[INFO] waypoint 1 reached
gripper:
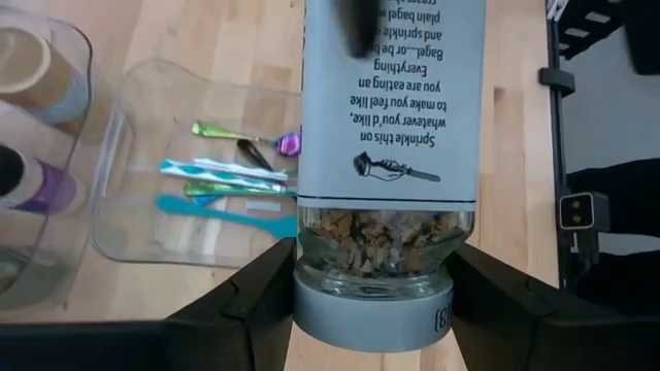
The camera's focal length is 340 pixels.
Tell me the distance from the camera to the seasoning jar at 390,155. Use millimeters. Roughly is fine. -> About 73 millimeters.
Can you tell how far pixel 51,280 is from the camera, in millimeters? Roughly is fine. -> About 308 millimeters.
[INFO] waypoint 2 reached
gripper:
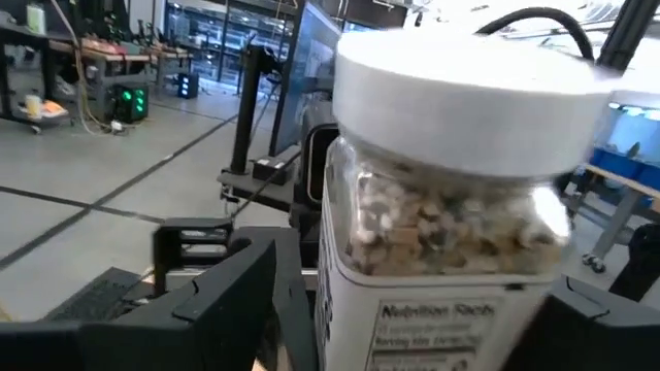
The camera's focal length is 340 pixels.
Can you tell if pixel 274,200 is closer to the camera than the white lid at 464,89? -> No.
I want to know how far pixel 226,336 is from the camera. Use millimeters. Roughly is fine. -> About 71 millimeters.
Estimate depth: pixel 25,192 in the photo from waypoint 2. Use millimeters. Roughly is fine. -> About 2428 millimeters.
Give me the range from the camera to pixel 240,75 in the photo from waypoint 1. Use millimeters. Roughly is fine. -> About 402 millimeters.
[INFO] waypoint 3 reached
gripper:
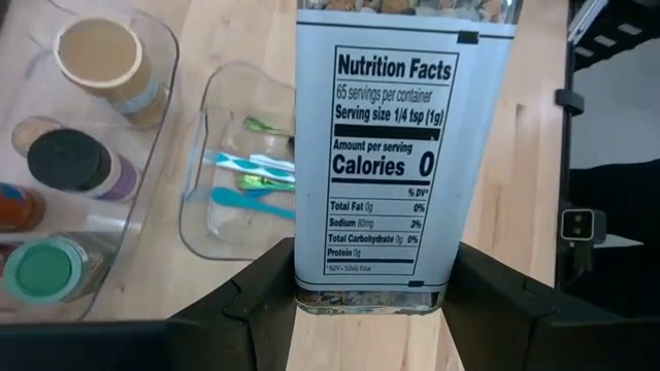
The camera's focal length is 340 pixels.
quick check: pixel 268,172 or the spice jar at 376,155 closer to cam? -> The spice jar at 376,155.
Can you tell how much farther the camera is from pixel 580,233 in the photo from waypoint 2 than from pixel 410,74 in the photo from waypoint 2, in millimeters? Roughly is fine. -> About 3888 millimeters.
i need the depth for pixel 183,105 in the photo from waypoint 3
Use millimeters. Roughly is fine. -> About 370 millimeters.
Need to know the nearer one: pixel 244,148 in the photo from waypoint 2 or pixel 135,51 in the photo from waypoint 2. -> Pixel 244,148 in the photo from waypoint 2.
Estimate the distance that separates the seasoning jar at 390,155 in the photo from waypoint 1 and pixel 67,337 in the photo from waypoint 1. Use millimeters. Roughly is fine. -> About 60 millimeters.
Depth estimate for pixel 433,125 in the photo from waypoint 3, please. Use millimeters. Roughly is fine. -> About 71 millimeters.
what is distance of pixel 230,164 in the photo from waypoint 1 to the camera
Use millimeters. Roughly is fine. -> About 366 millimeters.
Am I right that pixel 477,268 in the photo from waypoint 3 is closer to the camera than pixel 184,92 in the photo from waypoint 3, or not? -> Yes.
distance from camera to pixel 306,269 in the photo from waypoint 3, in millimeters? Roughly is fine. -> About 86 millimeters.
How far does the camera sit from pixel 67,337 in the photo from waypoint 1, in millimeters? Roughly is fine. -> About 35 millimeters.
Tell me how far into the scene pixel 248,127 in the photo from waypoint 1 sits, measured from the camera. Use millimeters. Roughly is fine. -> About 390 millimeters.
